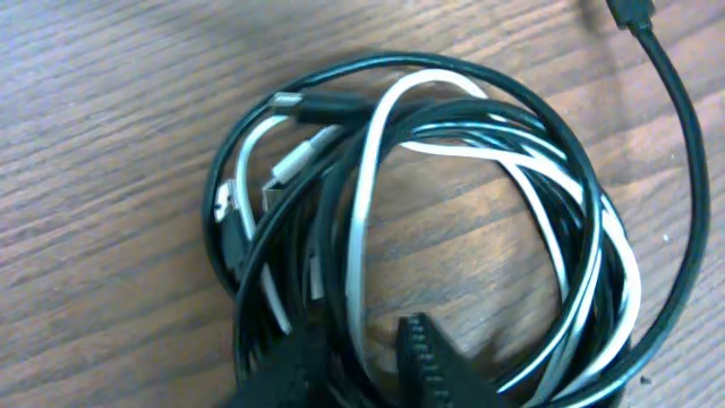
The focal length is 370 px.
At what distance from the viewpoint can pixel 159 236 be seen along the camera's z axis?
0.420 feet

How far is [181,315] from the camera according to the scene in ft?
0.402

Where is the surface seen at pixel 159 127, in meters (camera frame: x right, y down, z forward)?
(-0.077, -0.029, 0.137)

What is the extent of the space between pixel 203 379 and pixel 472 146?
0.406ft

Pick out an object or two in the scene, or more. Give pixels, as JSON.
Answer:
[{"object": "white cord", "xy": [363, 228]}, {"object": "loose black cord", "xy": [691, 160]}]

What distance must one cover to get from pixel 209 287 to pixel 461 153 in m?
0.101

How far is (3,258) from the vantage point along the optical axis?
0.123 meters

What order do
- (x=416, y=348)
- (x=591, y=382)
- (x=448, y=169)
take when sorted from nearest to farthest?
(x=416, y=348) → (x=591, y=382) → (x=448, y=169)

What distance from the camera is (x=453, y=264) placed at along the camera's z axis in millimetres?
132

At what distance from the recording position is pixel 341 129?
0.127 m

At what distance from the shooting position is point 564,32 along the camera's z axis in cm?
15.8

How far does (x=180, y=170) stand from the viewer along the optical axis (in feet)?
0.439

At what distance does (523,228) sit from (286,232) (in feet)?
0.284

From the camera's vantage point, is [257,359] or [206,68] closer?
[257,359]

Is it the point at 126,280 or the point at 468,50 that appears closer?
the point at 126,280

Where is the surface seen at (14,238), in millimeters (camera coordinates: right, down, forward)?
(-120, 12, 125)

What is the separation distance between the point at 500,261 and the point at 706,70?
5.02 inches

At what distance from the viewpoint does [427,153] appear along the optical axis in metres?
0.141
